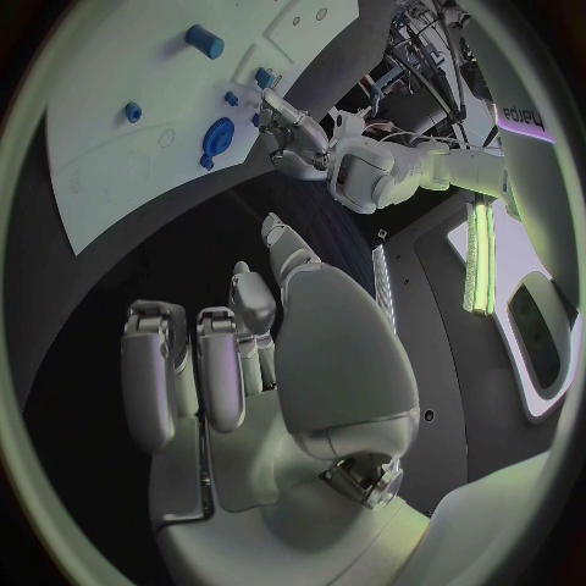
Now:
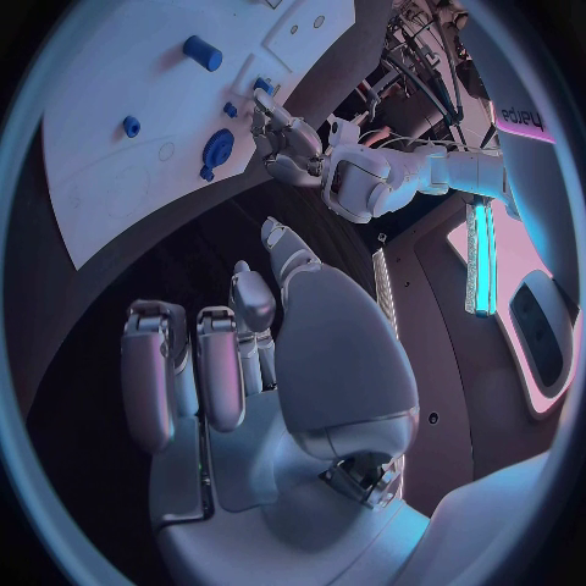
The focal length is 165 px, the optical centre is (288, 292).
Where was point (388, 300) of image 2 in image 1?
[387, 298]
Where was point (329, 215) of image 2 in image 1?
[330, 210]
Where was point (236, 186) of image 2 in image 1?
[236, 176]
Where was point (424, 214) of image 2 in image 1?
[424, 212]
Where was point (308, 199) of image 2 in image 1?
[309, 193]
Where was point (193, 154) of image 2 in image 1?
[193, 142]
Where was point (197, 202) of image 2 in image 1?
[196, 190]
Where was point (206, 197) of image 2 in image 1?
[206, 185]
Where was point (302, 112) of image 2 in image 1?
[304, 105]
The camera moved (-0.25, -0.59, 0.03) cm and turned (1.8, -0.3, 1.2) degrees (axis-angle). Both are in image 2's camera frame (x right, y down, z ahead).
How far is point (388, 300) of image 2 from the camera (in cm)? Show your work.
Same point in image 1: (387, 298)
Lens distortion: too large to triangulate
Estimated depth ≈ 190.0 cm
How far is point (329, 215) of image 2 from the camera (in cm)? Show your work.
Same point in image 1: (330, 210)
Lens distortion: too large to triangulate
Estimated depth ≈ 182.6 cm
